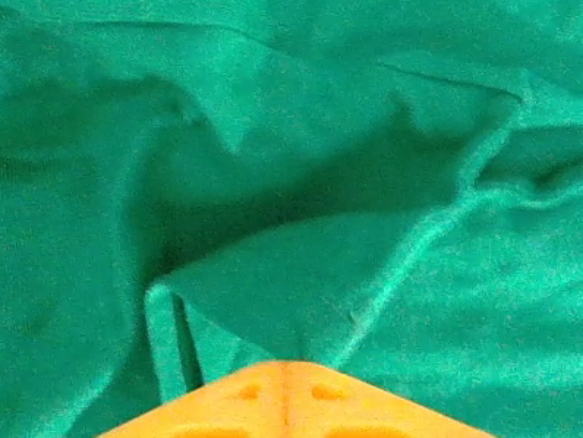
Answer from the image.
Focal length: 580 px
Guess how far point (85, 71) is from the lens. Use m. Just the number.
0.138

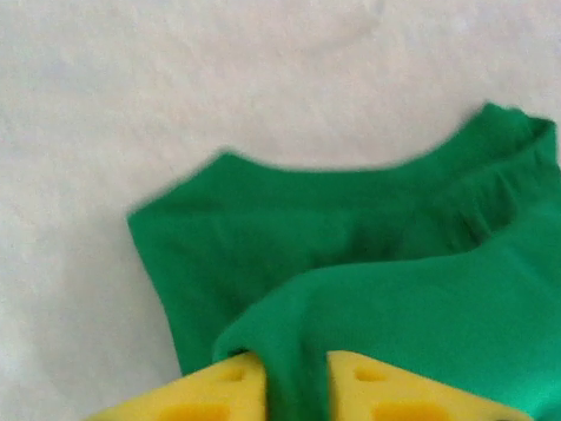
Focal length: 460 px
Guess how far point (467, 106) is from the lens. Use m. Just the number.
0.265

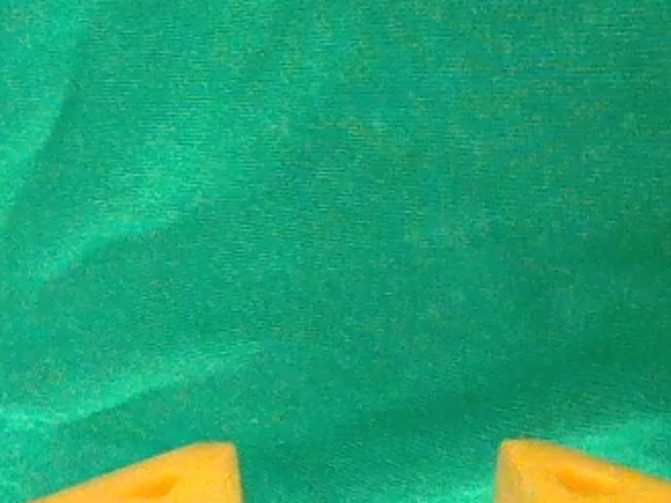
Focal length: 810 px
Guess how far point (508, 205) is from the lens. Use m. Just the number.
0.122

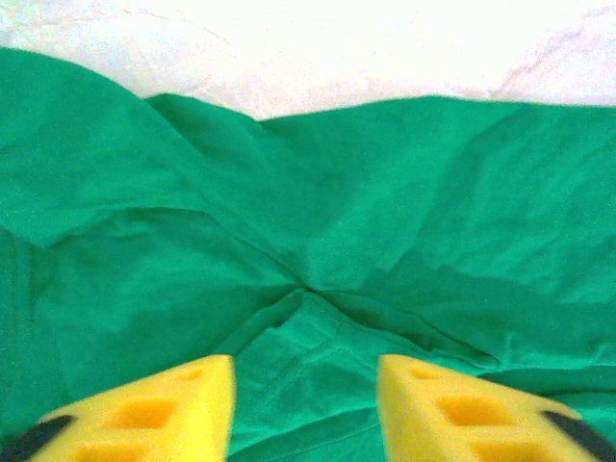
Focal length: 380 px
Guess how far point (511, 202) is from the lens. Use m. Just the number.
0.159

